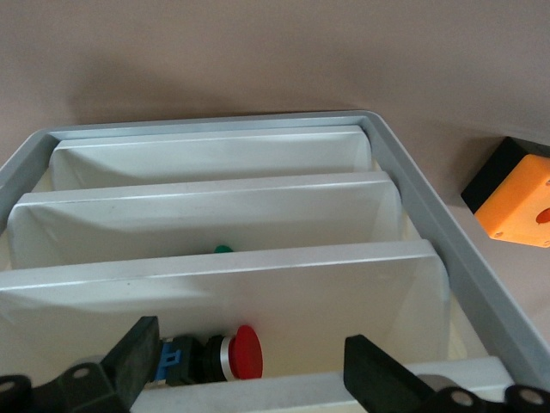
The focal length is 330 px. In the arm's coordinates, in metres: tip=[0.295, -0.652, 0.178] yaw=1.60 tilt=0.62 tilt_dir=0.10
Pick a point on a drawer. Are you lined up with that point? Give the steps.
Drawer: at (259, 285)
Spot straight below the gripper: (255, 288)
Error right in the image ≈ 0.001 m
Error up in the image ≈ 0.003 m
Image right, in the arm's axes = (cos(yaw), sin(yaw)) = (cos(1.60), sin(1.60)) = (-0.029, 1.000)
Image up, in the arm's axes = (-sin(yaw), cos(yaw)) = (-1.000, -0.029)
Move = error right × image right + error up × image up = 0.001 × (-0.029, 1.000) + 0.003 × (-1.000, -0.029) = (-0.003, 0.001) m
New position = tip + move = (0.295, -0.652) + (-0.003, 0.001) = (0.292, -0.651) m
Distance to move = √((-0.003)² + 0.001²) = 0.003 m
Lined up (within 0.02 m)? 0.003 < 0.02, so yes
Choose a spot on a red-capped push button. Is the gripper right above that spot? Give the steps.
Red-capped push button: at (219, 356)
Spot straight below the gripper: (255, 288)
Error right in the image ≈ -0.026 m
Error up in the image ≈ -0.050 m
Image right, in the arm's axes = (cos(yaw), sin(yaw)) = (cos(1.60), sin(1.60)) = (-0.029, 1.000)
Image up, in the arm's axes = (-sin(yaw), cos(yaw)) = (-1.000, -0.029)
Move = error right × image right + error up × image up = -0.026 × (-0.029, 1.000) + (-0.050) × (-1.000, -0.029) = (0.051, -0.025) m
New position = tip + move = (0.295, -0.652) + (0.051, -0.025) = (0.346, -0.677) m
Distance to move = √(0.051² + (-0.025)²) = 0.057 m
Lined up (within 0.02 m)? 0.057 ≥ 0.02, so no
